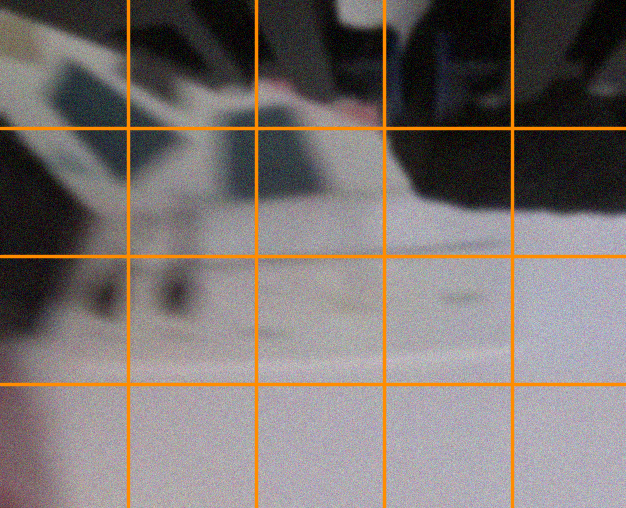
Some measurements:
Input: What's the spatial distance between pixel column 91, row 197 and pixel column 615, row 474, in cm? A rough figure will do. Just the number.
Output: 54
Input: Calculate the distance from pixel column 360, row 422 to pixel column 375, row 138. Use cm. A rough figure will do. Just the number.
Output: 23
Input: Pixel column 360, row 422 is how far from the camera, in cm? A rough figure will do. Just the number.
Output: 40
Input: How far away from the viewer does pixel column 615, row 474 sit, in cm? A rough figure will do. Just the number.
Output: 33
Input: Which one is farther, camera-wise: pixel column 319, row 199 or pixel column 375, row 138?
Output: pixel column 319, row 199
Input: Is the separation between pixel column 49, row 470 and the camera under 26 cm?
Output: no
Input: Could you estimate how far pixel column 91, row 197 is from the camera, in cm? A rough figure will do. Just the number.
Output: 51
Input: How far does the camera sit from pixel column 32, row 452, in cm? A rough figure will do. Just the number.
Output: 47
